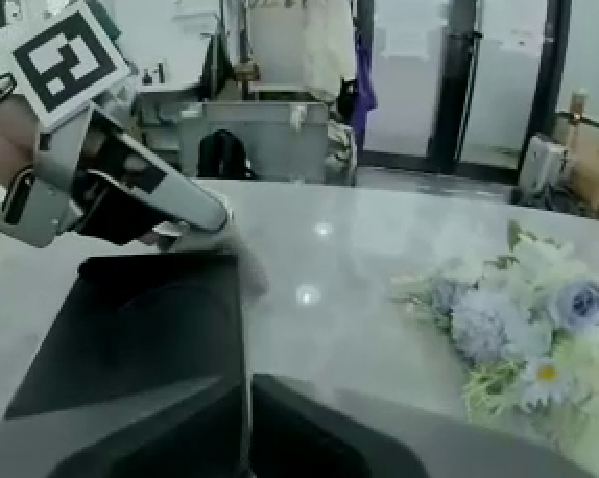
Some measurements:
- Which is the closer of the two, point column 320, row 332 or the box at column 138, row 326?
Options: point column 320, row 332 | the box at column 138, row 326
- the box at column 138, row 326
